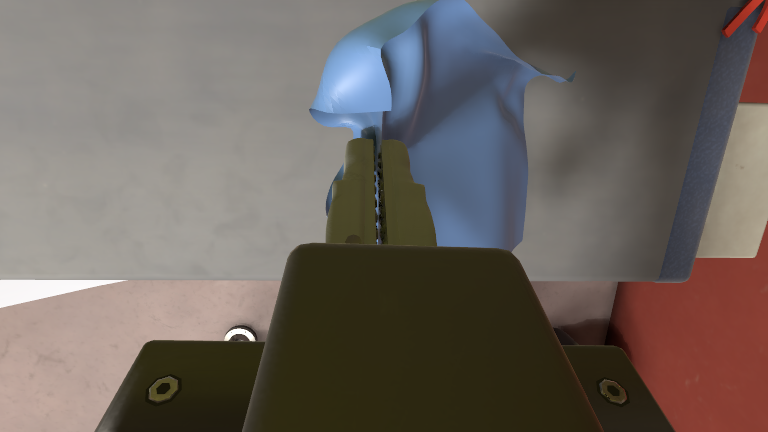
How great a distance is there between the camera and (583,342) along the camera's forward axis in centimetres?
125.9

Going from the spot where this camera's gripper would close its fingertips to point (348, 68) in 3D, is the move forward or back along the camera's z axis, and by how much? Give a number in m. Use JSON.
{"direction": "back", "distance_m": 0.026}

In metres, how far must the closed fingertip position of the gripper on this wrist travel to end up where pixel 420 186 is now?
0.043

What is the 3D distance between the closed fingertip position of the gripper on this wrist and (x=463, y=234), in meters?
0.084

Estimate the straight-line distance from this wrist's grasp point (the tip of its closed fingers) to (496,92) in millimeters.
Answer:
118

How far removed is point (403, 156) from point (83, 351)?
1.433m

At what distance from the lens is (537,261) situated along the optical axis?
32.3cm

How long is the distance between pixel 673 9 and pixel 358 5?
0.733 ft

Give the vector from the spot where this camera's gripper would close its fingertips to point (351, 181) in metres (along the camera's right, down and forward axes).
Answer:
(-0.007, 0.014, -0.038)

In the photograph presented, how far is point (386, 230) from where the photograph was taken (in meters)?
0.110

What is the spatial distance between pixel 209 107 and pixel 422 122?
0.545ft

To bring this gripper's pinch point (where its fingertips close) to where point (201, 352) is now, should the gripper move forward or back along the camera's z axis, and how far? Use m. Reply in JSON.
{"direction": "back", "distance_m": 0.106}

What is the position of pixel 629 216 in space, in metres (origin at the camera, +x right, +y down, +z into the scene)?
(0.202, 0.000, 0.316)

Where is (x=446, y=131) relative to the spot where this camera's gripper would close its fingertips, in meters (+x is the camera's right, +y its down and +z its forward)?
(0.038, -0.021, 0.045)

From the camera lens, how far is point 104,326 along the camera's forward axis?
1143mm

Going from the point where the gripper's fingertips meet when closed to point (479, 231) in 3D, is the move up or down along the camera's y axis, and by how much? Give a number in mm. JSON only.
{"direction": "down", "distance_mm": 35}

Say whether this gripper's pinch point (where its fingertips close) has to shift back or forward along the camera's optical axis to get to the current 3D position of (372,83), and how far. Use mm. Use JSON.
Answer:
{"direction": "back", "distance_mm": 25}

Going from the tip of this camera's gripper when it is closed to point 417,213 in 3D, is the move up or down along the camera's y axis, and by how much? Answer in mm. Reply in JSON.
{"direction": "down", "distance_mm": 25}

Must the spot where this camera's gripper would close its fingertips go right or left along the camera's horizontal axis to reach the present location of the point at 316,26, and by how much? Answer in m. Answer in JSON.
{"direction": "left", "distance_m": 0.043}

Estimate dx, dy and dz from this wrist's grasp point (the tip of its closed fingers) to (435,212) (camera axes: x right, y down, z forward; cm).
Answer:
(3.1, 2.4, 3.9)
